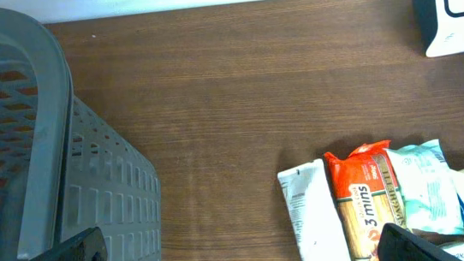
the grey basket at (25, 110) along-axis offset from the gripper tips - 20.2 cm.
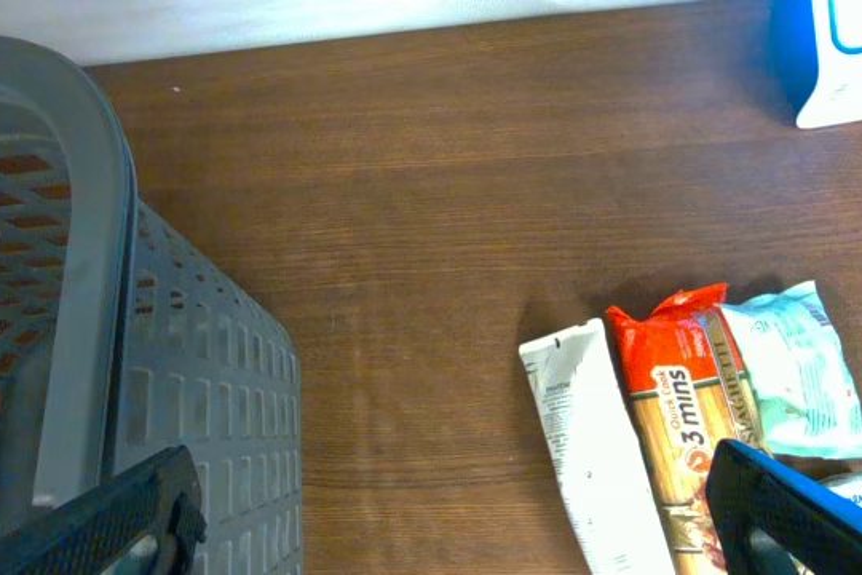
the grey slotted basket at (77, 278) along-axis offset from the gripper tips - 6.3 cm.
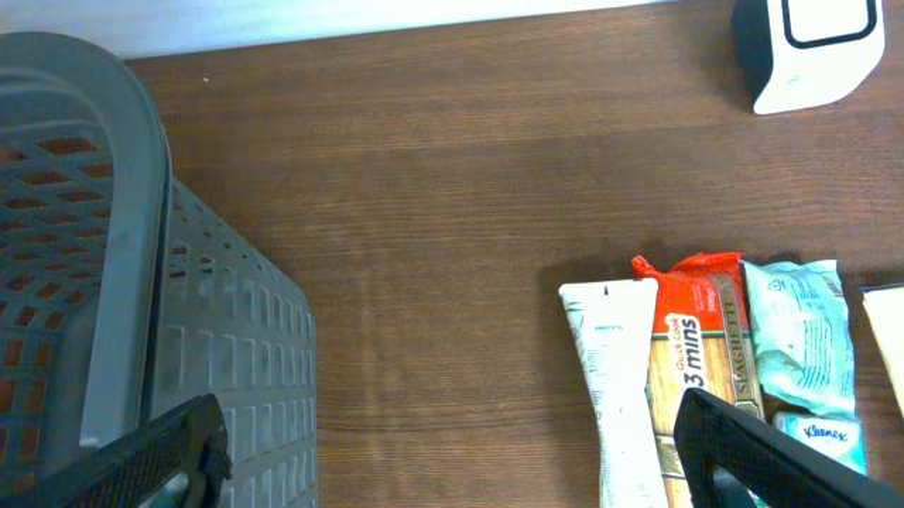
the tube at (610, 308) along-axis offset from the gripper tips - 24.6 cm.
